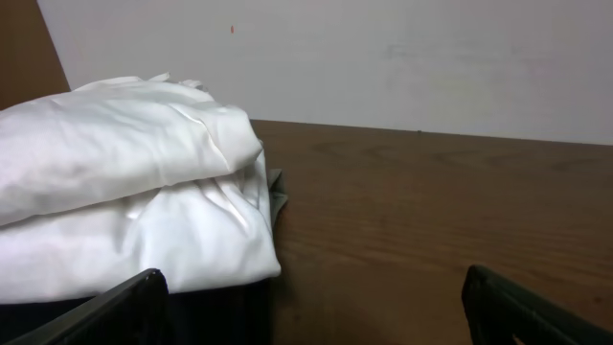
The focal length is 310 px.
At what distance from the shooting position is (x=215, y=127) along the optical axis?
0.19 meters

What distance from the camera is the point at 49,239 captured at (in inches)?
6.49

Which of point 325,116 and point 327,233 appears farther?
point 325,116

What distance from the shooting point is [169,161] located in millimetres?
183

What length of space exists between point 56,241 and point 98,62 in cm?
56.2

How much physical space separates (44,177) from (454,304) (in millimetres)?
316

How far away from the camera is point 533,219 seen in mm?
387

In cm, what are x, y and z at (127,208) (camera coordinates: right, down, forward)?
(-10.8, 2.1, 18.5)

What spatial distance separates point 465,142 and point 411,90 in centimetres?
14.0

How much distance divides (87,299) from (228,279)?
8.3 cm

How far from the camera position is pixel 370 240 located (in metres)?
0.35

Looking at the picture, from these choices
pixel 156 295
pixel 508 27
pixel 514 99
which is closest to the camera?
pixel 156 295

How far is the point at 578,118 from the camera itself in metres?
0.56

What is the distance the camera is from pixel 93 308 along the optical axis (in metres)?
0.07

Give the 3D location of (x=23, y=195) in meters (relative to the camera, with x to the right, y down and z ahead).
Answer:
(-0.145, 0.011, 0.156)

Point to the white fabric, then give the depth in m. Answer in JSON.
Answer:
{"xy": [125, 193], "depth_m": 0.177}

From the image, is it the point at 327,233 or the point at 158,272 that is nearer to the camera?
the point at 158,272

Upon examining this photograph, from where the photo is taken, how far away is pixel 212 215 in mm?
188

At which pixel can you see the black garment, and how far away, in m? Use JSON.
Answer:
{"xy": [212, 307], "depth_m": 0.183}
